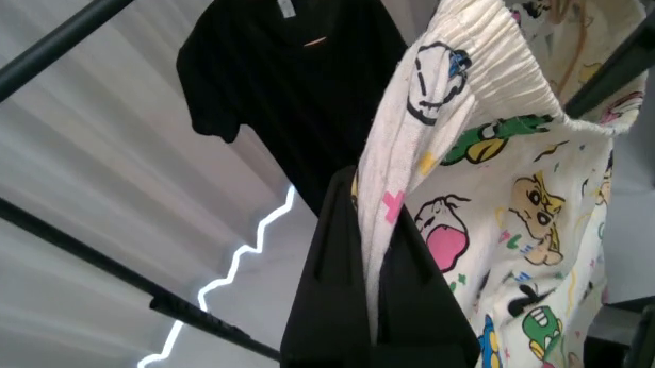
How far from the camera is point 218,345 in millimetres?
1350

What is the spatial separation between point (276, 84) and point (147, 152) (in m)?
0.622

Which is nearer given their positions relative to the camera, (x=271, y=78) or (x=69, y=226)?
(x=271, y=78)

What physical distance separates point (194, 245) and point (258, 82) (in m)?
0.882

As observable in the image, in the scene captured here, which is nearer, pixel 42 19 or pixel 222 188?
pixel 42 19

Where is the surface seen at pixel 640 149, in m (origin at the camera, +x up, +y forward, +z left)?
(0.118, 1.166, -1.066)

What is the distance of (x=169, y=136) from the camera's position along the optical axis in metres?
1.124

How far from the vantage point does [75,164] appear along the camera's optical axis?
0.953 m

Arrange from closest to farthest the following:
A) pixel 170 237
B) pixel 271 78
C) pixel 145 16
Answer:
pixel 271 78, pixel 145 16, pixel 170 237

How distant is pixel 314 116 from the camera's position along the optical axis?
74.1cm

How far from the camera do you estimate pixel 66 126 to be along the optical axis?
0.905 m

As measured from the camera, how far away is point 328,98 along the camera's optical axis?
702 mm

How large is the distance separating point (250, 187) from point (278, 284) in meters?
0.421

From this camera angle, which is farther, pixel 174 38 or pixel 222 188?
pixel 222 188

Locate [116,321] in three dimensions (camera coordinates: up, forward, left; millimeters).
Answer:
(-491, 1211, 751)

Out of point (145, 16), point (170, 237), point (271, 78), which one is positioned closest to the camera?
point (271, 78)

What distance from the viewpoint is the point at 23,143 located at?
844 millimetres

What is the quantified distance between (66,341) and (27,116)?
2.433 ft

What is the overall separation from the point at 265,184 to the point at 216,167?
270 millimetres

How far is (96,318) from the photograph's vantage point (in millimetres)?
1154

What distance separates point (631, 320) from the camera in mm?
678

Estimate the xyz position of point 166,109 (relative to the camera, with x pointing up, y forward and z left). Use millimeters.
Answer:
(237, 1082, 507)

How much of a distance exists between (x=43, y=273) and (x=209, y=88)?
79.1 centimetres
